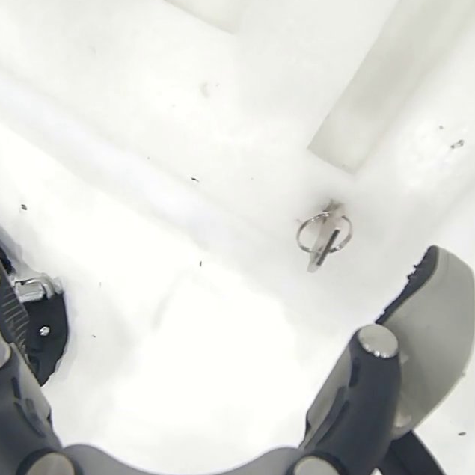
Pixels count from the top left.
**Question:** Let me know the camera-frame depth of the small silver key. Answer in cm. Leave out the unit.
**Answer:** 15.1

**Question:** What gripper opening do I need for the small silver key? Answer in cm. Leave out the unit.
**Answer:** 2.3

